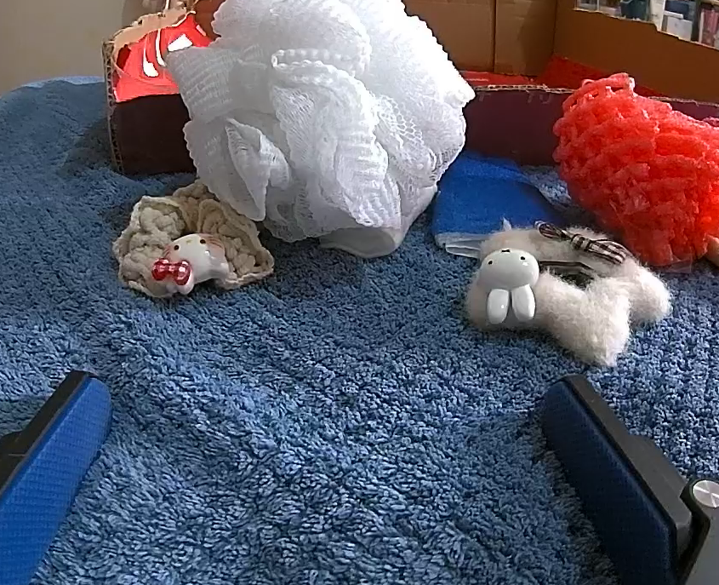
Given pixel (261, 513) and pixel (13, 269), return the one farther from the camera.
pixel (13, 269)
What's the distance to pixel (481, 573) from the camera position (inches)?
3.0 inches
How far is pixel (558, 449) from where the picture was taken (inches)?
3.9 inches
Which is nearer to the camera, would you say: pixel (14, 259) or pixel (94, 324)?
pixel (94, 324)
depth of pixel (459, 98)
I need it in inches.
5.9 inches
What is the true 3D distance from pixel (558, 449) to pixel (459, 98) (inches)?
4.1 inches
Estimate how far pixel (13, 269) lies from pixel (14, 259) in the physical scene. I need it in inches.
0.3 inches
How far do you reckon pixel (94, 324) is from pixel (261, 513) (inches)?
2.9 inches
